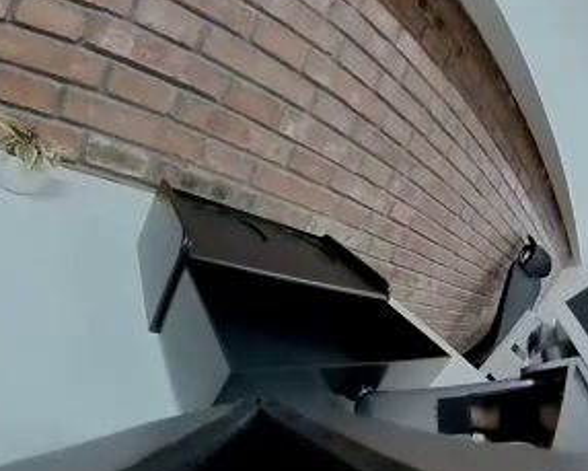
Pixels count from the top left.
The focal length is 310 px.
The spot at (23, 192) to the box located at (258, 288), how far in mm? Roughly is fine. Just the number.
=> 283
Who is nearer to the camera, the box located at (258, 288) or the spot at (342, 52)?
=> box located at (258, 288)
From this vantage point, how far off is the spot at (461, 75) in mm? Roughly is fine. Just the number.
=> 753
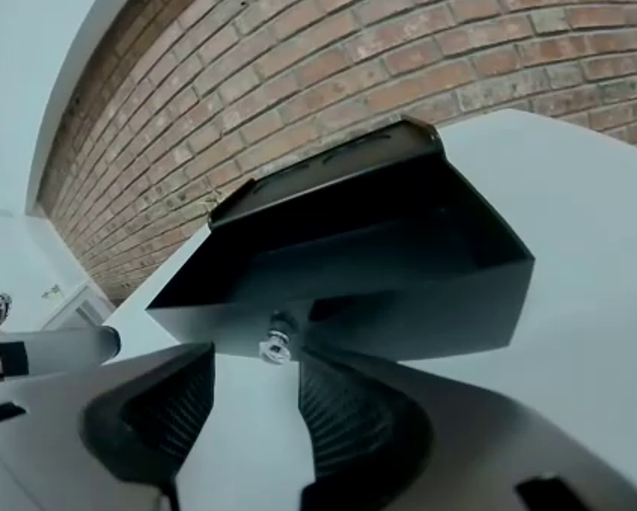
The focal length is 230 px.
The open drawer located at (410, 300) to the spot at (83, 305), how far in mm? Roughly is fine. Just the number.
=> 1450
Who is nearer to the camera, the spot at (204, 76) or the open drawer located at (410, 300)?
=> open drawer located at (410, 300)
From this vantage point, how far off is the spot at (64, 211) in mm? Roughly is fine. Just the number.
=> 819
